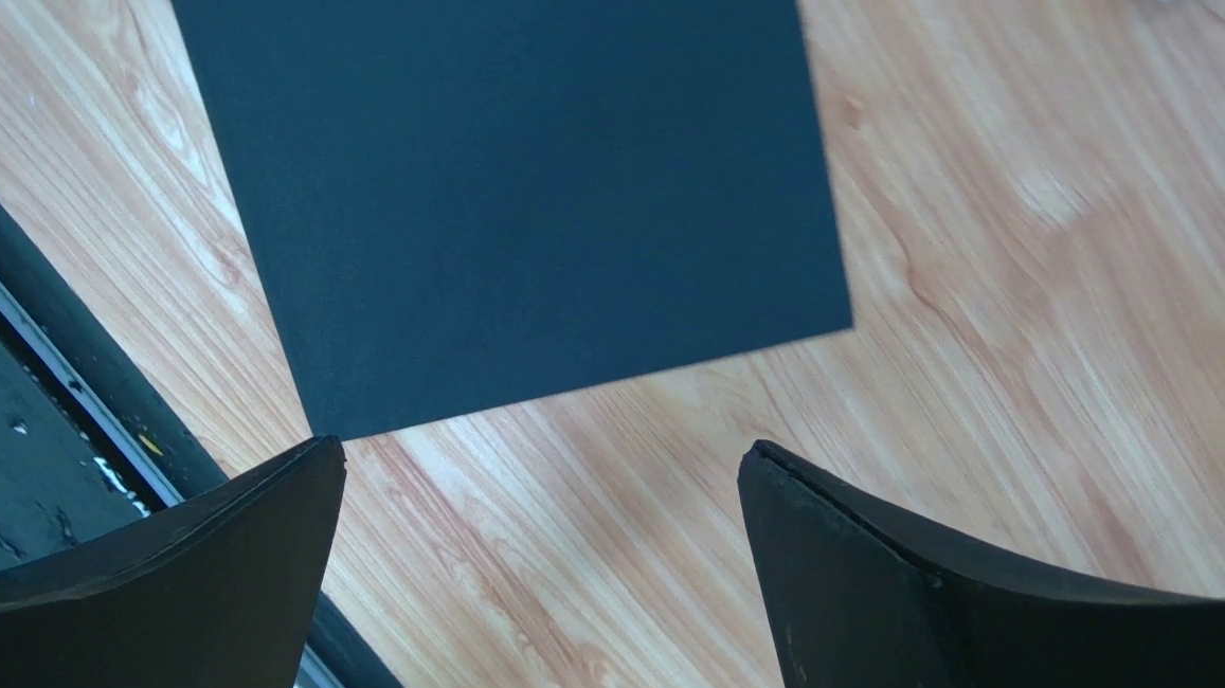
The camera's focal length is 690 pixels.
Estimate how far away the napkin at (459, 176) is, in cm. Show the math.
Physical size ≈ 19.9 cm
Endpoints: (244, 224), (813, 97)
Size in the image = sqrt((813 - 244)^2 + (224 - 97)^2) = 583 px
Distance = focal length * physical size / size in the image = 690 * 19.9 / 583 = 23.6 cm
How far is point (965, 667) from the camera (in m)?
0.069
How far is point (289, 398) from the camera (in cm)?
26.2
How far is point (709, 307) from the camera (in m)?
0.233
